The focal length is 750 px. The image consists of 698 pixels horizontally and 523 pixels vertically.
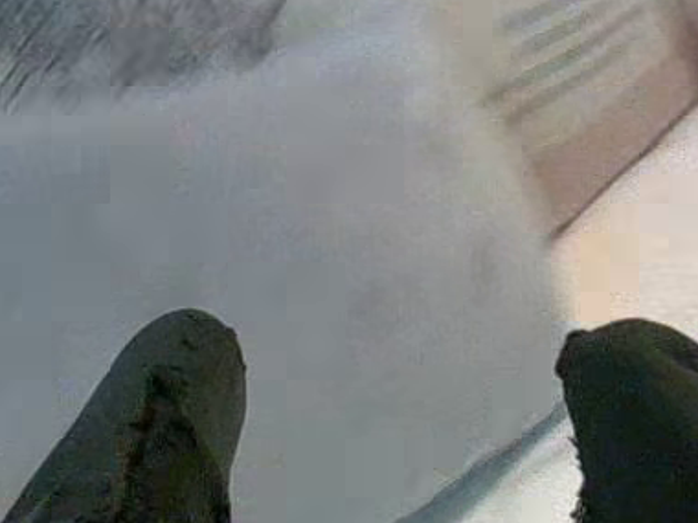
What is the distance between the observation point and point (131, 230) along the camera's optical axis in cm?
27.3

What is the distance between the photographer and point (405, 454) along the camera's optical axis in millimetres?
317

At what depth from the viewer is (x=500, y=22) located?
1.854 feet

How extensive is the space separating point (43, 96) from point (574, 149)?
0.464m

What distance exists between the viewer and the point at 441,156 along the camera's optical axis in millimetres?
366

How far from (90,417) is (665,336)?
66 mm

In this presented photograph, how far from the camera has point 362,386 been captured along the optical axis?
0.300 meters

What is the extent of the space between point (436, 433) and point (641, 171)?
1.730 ft

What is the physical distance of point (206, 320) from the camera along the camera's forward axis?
0.324ft

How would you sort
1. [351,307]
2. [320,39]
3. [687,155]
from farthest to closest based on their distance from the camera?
[687,155] → [320,39] → [351,307]

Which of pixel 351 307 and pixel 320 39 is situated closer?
pixel 351 307

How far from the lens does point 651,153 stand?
79.8 centimetres

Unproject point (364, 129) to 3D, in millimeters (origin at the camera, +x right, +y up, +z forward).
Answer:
(7, 60, 343)

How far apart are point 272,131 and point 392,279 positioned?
8.1 centimetres

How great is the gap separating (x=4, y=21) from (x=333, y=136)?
5.73 inches

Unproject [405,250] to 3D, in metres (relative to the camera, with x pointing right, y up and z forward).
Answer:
(0.025, 0.005, 0.329)

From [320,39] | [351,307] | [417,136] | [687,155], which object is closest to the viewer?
[351,307]

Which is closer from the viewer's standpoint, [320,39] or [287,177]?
[287,177]

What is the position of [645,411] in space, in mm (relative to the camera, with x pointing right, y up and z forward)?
(31, -16, 78)

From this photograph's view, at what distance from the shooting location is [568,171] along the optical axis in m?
0.650

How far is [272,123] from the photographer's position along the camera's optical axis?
1.041ft

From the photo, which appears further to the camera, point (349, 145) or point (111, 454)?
point (349, 145)

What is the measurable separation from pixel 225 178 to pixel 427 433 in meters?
0.140
